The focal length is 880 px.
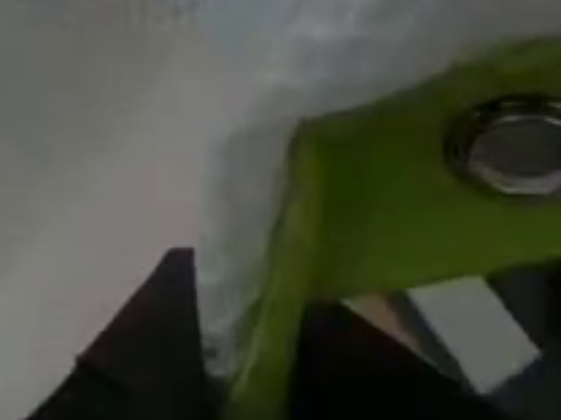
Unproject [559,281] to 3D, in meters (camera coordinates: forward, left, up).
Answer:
(0.165, -0.047, -0.012)

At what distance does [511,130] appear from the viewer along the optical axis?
0.340ft

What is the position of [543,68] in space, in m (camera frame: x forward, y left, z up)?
(0.101, -0.028, 0.016)

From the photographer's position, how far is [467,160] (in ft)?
0.34

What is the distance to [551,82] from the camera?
0.335 feet

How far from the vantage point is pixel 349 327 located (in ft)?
0.27

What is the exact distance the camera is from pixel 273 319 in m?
0.08

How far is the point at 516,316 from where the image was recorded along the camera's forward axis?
168mm

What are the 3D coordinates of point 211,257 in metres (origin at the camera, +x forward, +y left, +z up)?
(0.095, 0.008, -0.005)

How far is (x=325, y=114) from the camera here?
0.316ft

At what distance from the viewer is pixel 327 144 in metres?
0.10

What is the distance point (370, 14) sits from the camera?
0.10 m
